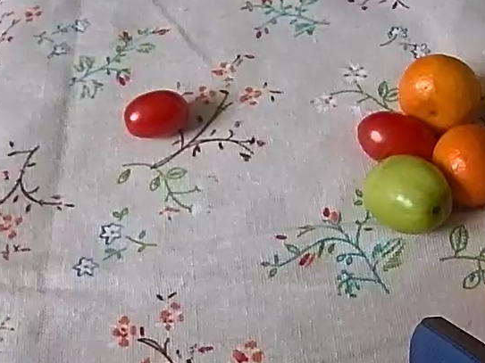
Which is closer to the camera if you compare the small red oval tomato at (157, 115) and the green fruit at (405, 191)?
green fruit
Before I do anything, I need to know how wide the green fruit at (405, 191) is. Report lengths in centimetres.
3.1
